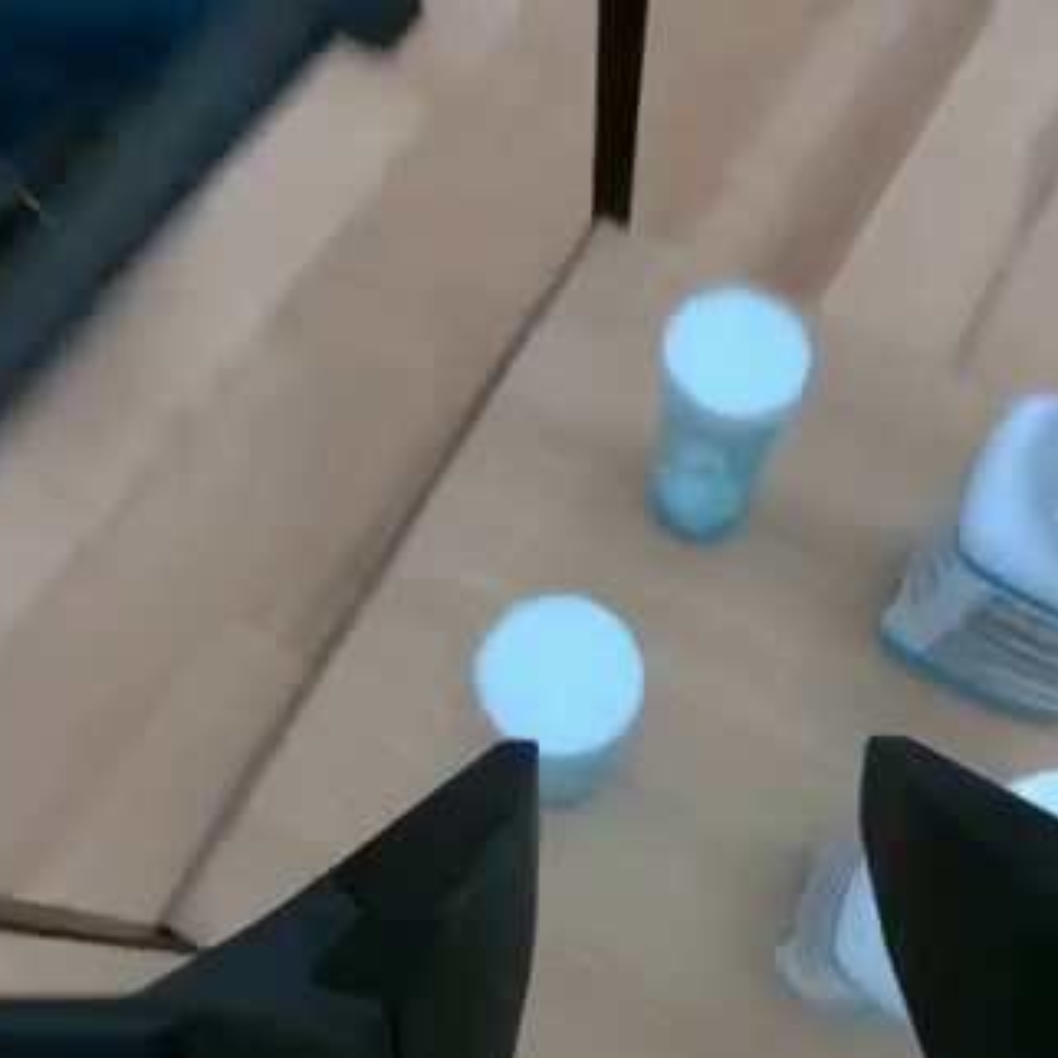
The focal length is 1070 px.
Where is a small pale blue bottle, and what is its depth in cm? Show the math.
Location: (734, 330)
Opposite edges: (664, 409), (789, 420)
Size in the image = √((789 − 664)² + (420 − 409)²) = 125 px
Actual size ≈ 2.3 cm
Distance = focal length × actual size / size in the image = 1070 × 2.3 / 125 = 19.7 cm
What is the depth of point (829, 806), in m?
0.224
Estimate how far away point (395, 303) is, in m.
0.319
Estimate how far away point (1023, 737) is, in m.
0.230
